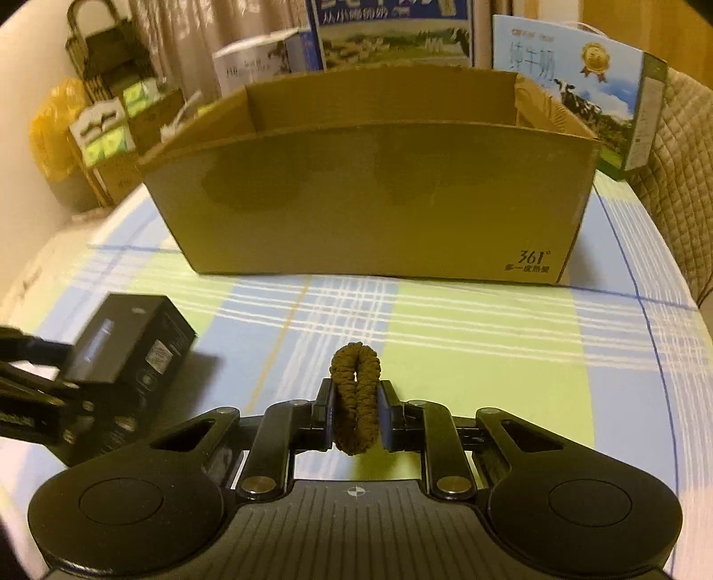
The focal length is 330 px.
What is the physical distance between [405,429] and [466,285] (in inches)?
7.33

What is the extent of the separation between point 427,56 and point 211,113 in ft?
0.922

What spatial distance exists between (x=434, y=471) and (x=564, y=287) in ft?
0.794

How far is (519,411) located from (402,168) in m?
0.164

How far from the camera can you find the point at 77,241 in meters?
1.015

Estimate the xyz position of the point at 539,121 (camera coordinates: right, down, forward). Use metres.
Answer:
(0.162, -0.166, 0.228)

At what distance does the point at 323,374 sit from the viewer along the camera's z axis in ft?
0.715

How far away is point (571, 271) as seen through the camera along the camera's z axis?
0.248 metres

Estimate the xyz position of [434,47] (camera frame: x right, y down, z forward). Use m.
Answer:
(0.103, -0.343, 0.329)

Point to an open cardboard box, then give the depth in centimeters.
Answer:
(369, 200), 21.0 centimeters

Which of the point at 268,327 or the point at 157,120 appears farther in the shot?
the point at 157,120

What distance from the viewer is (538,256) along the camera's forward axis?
21.9 centimetres

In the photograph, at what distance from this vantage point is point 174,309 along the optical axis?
0.195 m

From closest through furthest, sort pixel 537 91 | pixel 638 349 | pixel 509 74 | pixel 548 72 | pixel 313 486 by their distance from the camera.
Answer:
1. pixel 313 486
2. pixel 638 349
3. pixel 537 91
4. pixel 509 74
5. pixel 548 72

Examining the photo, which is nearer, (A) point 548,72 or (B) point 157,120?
(A) point 548,72

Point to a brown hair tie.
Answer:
[355,396]

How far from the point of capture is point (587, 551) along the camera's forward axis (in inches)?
1.28

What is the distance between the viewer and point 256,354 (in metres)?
0.235

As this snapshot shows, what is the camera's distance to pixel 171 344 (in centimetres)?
19.2
